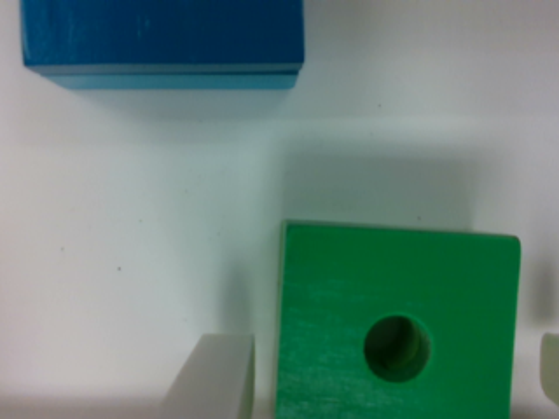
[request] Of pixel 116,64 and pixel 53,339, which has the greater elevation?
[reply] Pixel 116,64.
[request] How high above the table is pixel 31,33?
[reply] 1.2 inches.
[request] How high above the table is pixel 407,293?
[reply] 1.2 inches.
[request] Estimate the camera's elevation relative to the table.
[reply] 6.4 inches.
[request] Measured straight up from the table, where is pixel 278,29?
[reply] 1.1 inches.
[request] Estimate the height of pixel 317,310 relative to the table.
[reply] 1.1 inches.
